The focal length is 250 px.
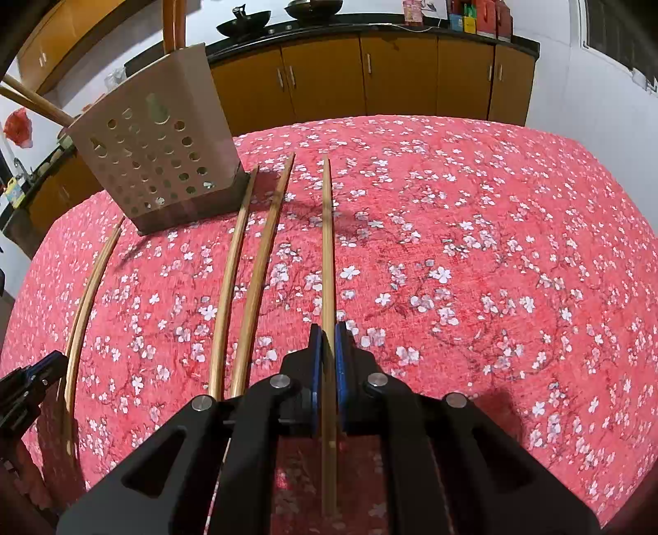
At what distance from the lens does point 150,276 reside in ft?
0.567

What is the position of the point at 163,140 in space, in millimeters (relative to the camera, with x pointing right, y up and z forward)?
(-120, 92, 140)

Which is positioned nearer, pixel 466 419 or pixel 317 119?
pixel 466 419

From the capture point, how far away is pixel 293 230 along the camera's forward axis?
179 millimetres

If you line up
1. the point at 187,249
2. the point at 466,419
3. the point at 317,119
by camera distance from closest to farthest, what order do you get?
the point at 466,419 < the point at 187,249 < the point at 317,119

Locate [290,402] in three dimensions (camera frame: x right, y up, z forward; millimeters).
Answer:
(-12, -42, 71)

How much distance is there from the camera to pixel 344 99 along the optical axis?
1.100 meters

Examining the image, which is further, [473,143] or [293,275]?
[473,143]

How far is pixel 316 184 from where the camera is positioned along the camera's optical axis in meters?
0.210

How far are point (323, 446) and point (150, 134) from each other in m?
0.221

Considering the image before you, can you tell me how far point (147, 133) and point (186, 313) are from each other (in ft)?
0.440

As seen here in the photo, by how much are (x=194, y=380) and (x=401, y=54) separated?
142.5 cm

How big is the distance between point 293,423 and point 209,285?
123 millimetres

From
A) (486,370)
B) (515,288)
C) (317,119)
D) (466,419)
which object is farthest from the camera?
(317,119)

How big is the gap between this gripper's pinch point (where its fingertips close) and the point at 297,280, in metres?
0.043

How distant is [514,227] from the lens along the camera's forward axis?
15.6cm

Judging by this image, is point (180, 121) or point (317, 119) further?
point (317, 119)

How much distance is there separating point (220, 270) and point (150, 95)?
0.137 m

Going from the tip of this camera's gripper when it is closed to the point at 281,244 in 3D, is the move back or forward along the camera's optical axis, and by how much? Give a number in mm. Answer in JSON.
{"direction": "forward", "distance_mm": 43}

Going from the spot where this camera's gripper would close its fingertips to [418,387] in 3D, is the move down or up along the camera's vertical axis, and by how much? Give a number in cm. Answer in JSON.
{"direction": "down", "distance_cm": 2.1}

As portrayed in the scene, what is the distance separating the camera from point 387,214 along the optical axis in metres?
0.178

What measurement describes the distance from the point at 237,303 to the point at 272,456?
4.28 inches

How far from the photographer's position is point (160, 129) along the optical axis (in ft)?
0.430

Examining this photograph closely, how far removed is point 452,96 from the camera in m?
1.063

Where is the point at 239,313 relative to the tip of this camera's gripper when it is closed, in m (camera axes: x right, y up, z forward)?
(-0.054, 0.009, 0.015)

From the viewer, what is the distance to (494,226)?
159 mm

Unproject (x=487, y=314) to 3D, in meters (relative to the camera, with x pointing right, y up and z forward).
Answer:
(0.090, -0.027, 0.122)
